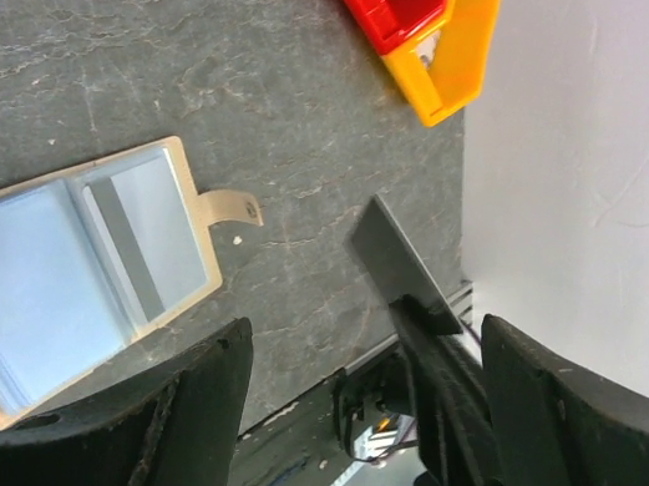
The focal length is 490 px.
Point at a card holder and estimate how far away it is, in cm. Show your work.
Pixel: (84, 272)
Edge pixels: (25, 180), (130, 344)
Span in pixels = sqrt((130 - 25)**2 + (344 - 180)**2) = 195 px
Physical span ~ 10.0 cm
Distance = focal length * physical span / span in pixels = 490 * 10.0 / 195 = 25.1 cm
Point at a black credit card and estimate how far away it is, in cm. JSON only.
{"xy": [395, 259], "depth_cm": 19.4}
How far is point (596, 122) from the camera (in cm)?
66.8
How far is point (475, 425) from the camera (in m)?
0.175
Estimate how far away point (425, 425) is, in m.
0.214
